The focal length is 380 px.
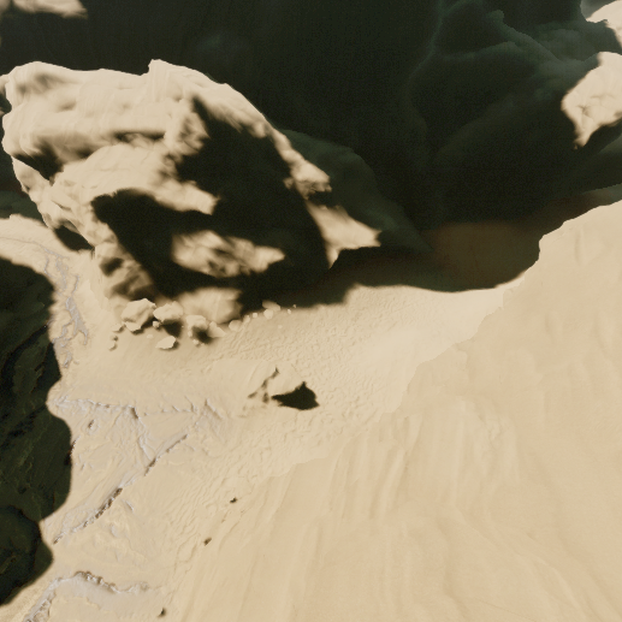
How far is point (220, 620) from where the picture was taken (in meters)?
9.88

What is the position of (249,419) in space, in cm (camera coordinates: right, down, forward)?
(-282, 495, 1730)

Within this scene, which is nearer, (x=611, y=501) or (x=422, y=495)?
(x=611, y=501)

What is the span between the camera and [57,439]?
15851 millimetres

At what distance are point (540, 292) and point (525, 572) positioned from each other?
9.29m

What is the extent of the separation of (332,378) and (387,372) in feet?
9.68

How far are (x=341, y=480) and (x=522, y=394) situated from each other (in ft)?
21.6

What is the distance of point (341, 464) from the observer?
1391 centimetres

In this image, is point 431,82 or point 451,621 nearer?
point 451,621

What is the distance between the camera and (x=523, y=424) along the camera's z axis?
1053 cm

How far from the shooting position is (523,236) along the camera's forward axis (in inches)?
1206

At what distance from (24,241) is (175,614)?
1146 inches

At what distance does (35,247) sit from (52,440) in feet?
62.6

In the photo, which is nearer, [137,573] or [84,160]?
[137,573]

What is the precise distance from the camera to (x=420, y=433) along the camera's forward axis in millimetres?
10502

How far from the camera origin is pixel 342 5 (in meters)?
27.6

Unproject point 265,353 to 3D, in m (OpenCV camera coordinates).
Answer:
(-2.57, 2.36, 21.18)

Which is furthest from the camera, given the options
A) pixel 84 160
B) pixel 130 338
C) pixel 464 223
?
pixel 464 223

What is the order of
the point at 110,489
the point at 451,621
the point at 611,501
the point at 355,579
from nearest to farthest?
the point at 451,621, the point at 355,579, the point at 611,501, the point at 110,489

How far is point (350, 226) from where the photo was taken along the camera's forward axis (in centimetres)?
2663

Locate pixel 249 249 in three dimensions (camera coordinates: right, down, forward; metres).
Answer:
(-3.73, -3.64, 23.15)

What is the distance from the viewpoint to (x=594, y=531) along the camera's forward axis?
737 cm

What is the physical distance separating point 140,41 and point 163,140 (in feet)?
42.6
